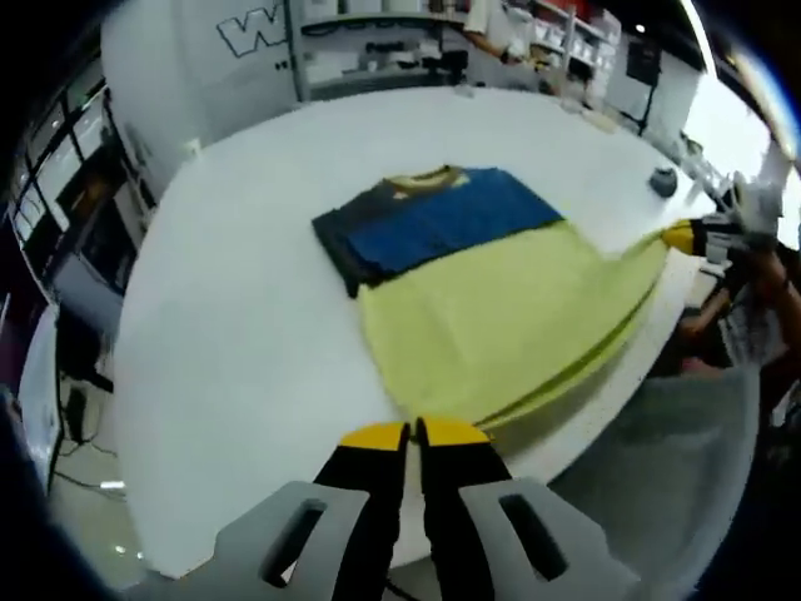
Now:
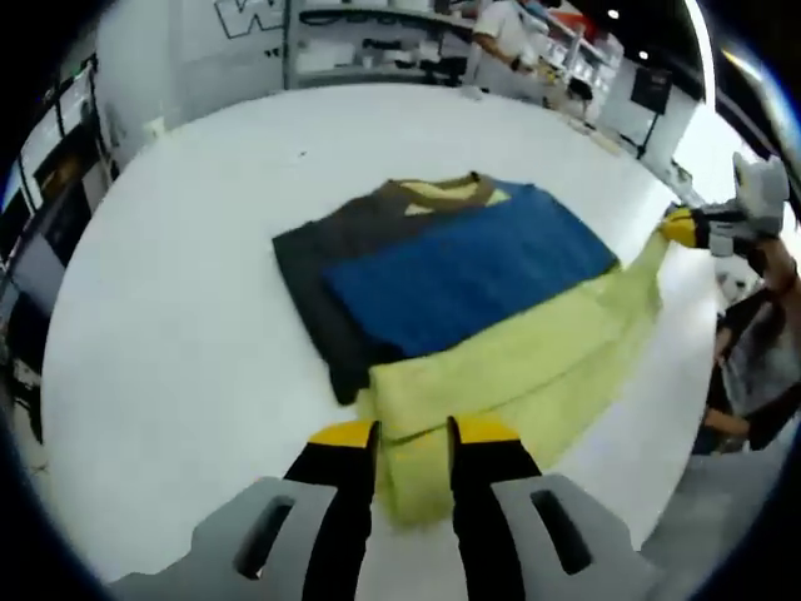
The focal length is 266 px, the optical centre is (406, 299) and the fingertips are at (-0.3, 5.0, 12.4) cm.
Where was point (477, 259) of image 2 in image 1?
[439, 221]
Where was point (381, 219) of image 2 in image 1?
[377, 203]
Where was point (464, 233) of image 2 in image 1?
[434, 207]
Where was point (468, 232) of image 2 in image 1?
[437, 206]
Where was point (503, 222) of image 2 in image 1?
[463, 197]
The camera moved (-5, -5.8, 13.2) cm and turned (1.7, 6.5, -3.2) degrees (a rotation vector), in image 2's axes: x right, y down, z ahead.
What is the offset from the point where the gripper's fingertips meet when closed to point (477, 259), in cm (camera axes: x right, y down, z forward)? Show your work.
In image 1: (439, 221)
Lens distortion: small
Without the rotation = (439, 221) rotated by (-1.7, -6.5, 3.2) degrees = (413, 231)
Shift in x = 413 − 477 = -64 px
Pixels from centre = 413 − 406 = 7 px
Depth = (focal length × move right − pixels from centre × move ahead) / shift = (266 × (-5) − 7 × 13.2) / (-64) = (-1330 − 92.4) / (-64) = -1422.4 / (-64) = 22.2 cm
Right of the camera ≈ 6.2 cm
Down from the camera ≈ -3.4 cm
Offset = (right, down, depth) − fingertips = (6.2, -3.4, 22.2) − (-0.3, 5.0, 12.4) = (6.5, -8.4, 9.8) cm
Between the fingers? no
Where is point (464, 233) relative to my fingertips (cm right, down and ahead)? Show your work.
In image 1: (434, 207)
Lens distortion: small
Without the rotation = (434, 207) rotated by (-1.7, -6.5, 3.2) degrees = (408, 217)
Shift in x = 408 − 464 = -56 px
Pixels from centre = 408 − 406 = 2 px
Depth = (focal length × move right − pixels from centre × move ahead) / shift = (266 × (-5) − 2 × 13.2) / (-56) = (-1330 − 26.4) / (-56) = -1356.4 / (-56) = 24.2 cm
Right of the camera ≈ 5.6 cm
Down from the camera ≈ -6.3 cm
Offset = (right, down, depth) − fingertips = (5.6, -6.3, 24.2) − (-0.3, 5.0, 12.4) = (5.9, -11.3, 11.8) cm
Between the fingers? no
